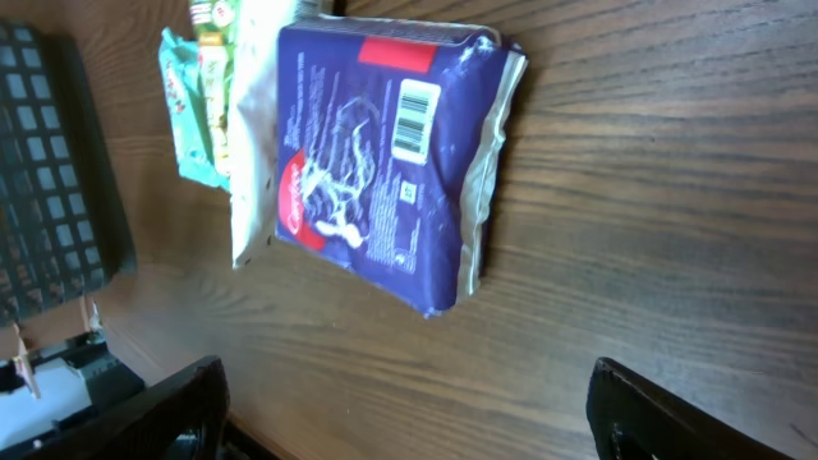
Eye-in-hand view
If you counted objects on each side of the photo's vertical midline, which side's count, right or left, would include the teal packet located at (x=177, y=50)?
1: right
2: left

2: left

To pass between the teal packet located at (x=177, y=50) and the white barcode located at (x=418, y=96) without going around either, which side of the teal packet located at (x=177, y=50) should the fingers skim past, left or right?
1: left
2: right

2: right

